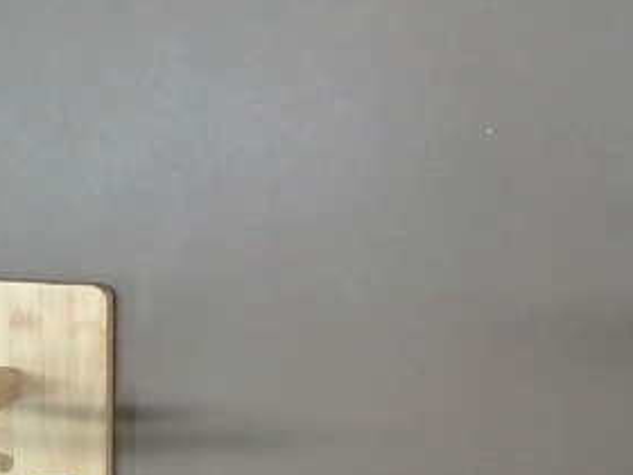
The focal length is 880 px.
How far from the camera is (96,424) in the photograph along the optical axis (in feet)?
2.164

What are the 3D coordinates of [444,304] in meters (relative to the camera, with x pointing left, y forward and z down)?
(-0.091, 0.617, 0.047)

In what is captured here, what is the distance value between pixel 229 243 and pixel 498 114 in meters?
0.212

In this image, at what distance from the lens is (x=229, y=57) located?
62.7 cm

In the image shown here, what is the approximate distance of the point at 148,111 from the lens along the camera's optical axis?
2.101 feet

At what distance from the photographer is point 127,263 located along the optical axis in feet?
2.144

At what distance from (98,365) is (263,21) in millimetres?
275

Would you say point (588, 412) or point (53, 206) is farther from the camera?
point (53, 206)

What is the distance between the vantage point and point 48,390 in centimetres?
66.3

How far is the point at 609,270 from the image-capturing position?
0.596 meters

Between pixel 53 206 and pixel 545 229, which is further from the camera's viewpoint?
pixel 53 206

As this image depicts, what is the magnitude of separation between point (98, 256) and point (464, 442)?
0.974 ft

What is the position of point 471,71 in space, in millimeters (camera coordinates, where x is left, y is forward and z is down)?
(-108, 600, -116)

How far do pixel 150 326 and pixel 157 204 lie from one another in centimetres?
8.9

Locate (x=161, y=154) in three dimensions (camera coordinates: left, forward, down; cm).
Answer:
(11.0, 64.2, -6.0)

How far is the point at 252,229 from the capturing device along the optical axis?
636 mm

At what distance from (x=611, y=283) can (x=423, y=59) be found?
204 mm

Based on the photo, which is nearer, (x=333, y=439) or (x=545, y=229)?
(x=545, y=229)

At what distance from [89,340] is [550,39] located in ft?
1.287

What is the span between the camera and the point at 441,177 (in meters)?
0.610

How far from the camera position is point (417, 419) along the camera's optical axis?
2.060 ft
